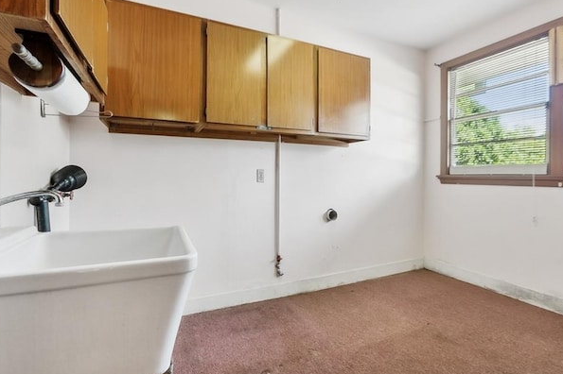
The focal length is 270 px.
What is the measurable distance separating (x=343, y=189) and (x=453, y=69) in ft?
6.22

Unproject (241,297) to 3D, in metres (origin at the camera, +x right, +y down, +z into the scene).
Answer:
(-0.34, 0.94, 2.29)

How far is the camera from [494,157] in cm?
273

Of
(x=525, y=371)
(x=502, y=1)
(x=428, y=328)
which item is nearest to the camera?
(x=525, y=371)

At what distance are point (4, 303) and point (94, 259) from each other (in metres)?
0.61

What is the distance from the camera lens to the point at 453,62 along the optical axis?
9.84 feet

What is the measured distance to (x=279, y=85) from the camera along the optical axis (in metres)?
2.05

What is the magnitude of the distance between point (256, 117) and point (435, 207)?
2.45m

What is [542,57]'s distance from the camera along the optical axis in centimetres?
239

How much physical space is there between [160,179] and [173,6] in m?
1.33

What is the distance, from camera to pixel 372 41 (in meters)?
2.91

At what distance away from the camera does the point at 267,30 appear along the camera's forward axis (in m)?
2.35

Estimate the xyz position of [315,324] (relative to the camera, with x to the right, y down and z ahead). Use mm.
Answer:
(246, 1008, 2004)

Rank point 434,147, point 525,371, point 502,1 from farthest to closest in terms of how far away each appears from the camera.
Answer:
point 434,147
point 502,1
point 525,371

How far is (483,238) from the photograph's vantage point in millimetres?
2780

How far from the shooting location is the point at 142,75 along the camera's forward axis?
1.60 m

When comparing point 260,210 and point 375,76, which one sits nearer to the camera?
point 260,210

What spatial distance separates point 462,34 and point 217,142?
2.86 meters

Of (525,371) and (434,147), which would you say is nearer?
(525,371)

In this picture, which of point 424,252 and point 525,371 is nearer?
point 525,371

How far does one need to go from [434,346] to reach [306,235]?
122 cm

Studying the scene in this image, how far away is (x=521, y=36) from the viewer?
8.12 ft

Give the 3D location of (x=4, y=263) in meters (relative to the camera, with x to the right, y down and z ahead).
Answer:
(-0.82, 0.23, 0.78)
